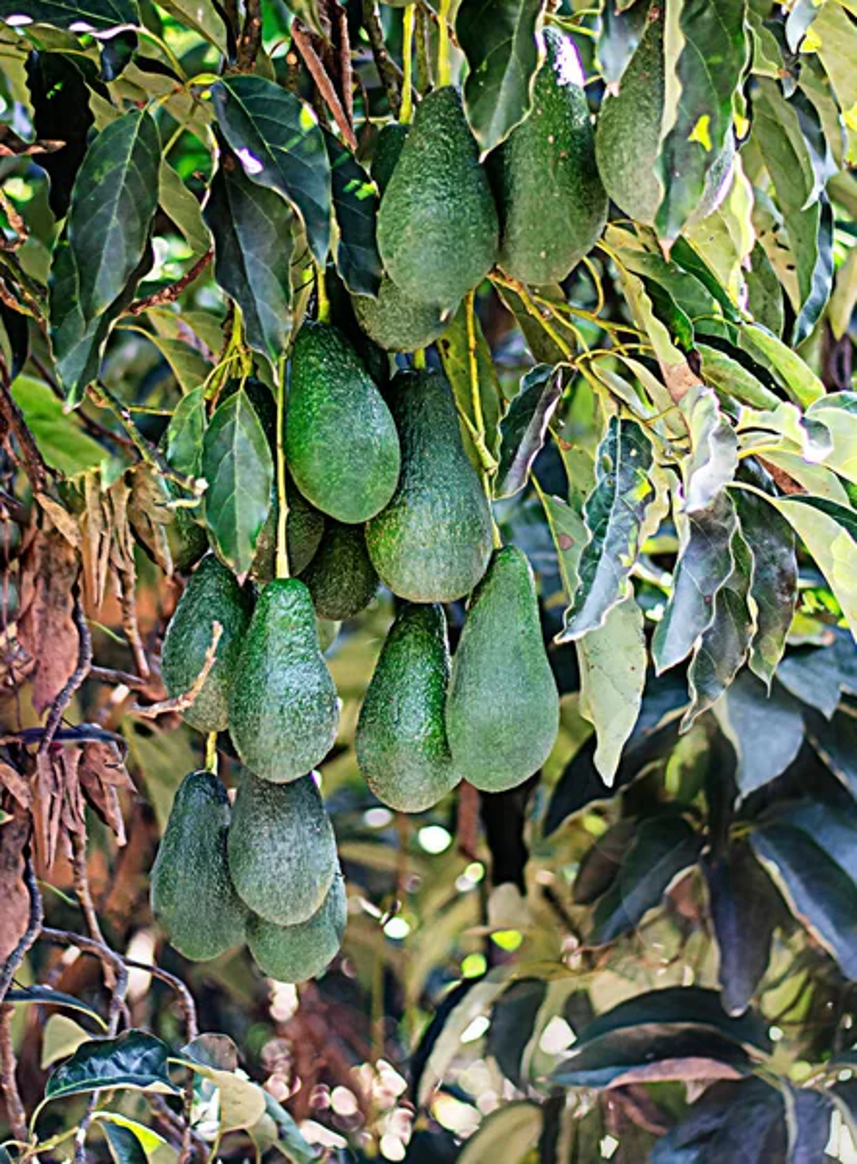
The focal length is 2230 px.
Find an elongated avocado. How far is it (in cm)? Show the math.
Location: (501, 681)
Opposite edges: (497, 790), (507, 548)
Span in pixels = sqrt((507 - 497)**2 + (790 - 548)**2) = 242 px
True span ~ 12.2 cm
Distance = focal length * true span / span in pixels = 2230 * 12.2 / 242 = 112.4 cm
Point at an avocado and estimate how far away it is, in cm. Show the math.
Location: (549, 175)
Opposite edges: (539, 284), (561, 33)
Span in pixels = sqrt((561 - 539)**2 + (284 - 33)**2) = 252 px
True span ~ 11.9 cm
Distance = focal length * true span / span in pixels = 2230 * 11.9 / 252 = 105.3 cm
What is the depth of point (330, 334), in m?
1.13
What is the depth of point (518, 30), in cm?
101.0
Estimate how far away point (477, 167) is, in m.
1.07
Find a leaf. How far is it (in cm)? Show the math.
Location: (253, 255)
Opposite edges: (229, 154), (276, 363)
Span in pixels = sqrt((276 - 229)**2 + (363 - 154)**2) = 214 px
True span ~ 10.2 cm
Distance = focal length * true span / span in pixels = 2230 * 10.2 / 214 = 106.3 cm
